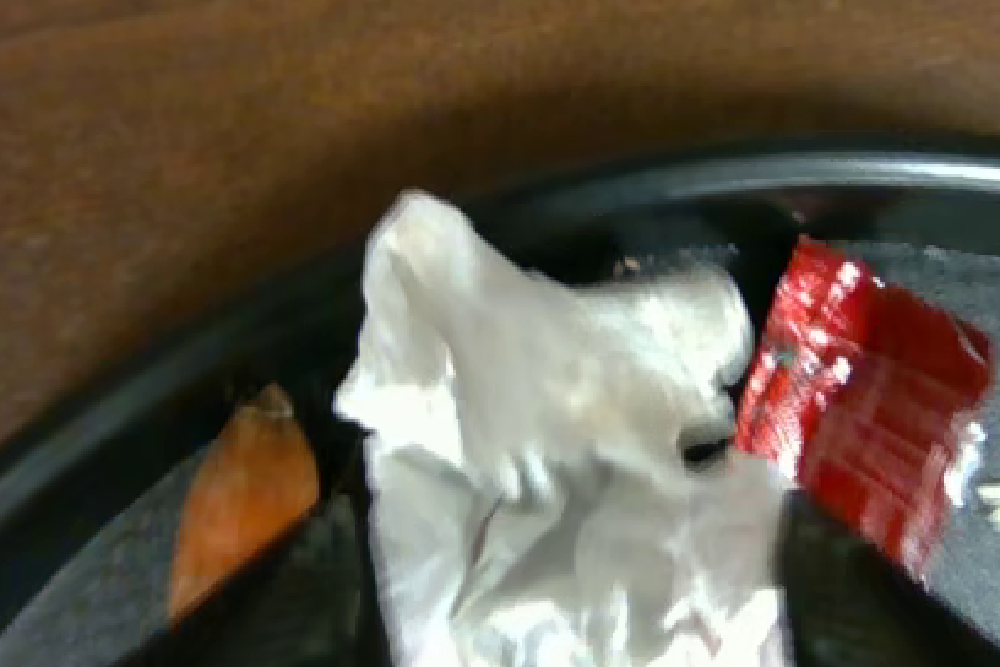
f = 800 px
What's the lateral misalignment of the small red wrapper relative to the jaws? 4 cm to the right
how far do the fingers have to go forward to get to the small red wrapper 3 cm
